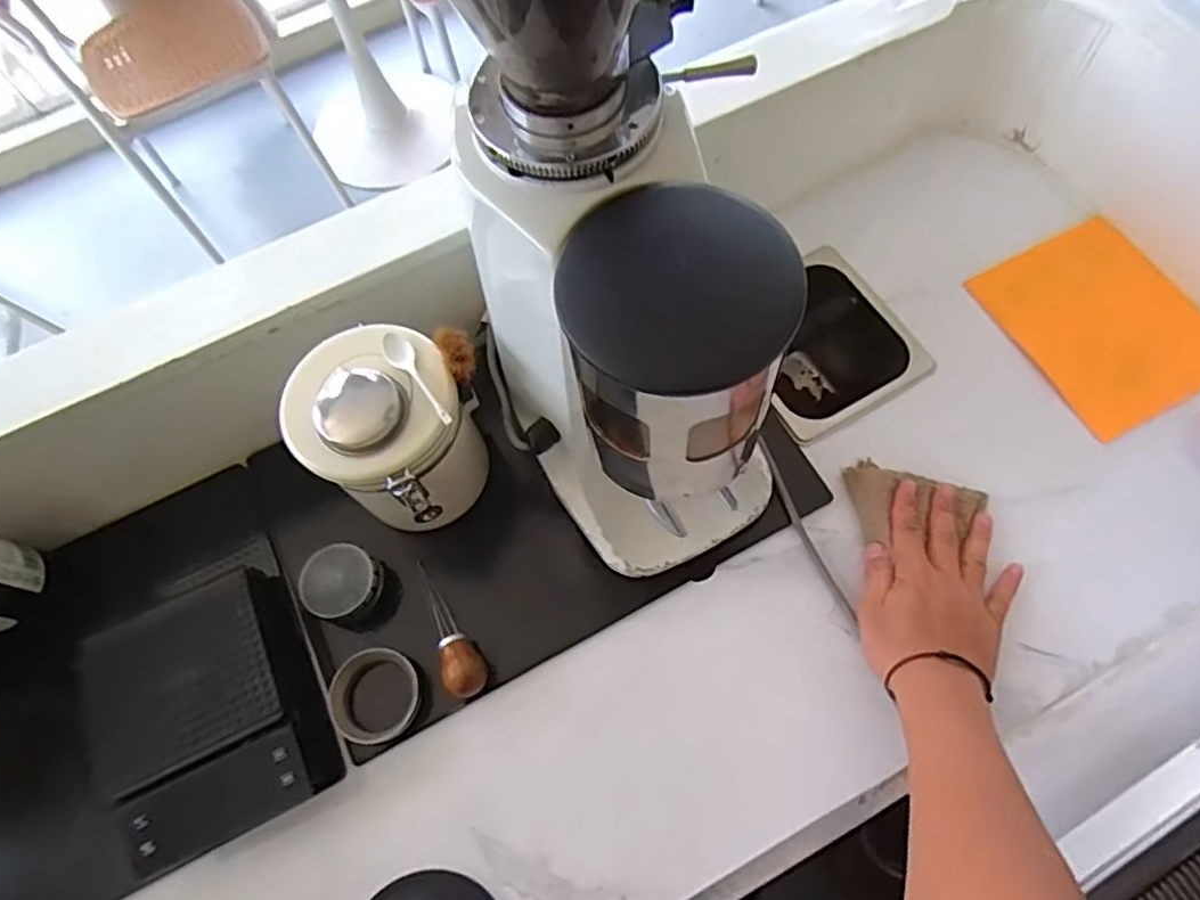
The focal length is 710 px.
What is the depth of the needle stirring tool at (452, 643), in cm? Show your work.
Edge pixels: (423, 563), (450, 695)
Actual size across the view ~ 11.1 cm
Size in pixels = sqrt((450 - 423)**2 + (695 - 563)**2) = 135 px
Distance from the camera = focal length * actual size / size in pixels = 710 * 11.1 / 135 = 58.4 cm
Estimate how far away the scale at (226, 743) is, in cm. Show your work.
Edge pixels: (92, 777), (317, 676)
Actual size across the view ~ 18.8 cm
Size in pixels = sqrt((317 - 92)**2 + (777 - 676)**2) = 247 px
Distance from the camera = focal length * actual size / size in pixels = 710 * 18.8 / 247 = 54.0 cm
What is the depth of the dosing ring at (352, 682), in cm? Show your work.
Edge pixels: (372, 647), (372, 747)
Actual size across the view ~ 8.0 cm
Size in pixels = 747 - 647 = 100 px
Distance from the camera = focal length * actual size / size in pixels = 710 * 8.0 / 100 = 56.8 cm
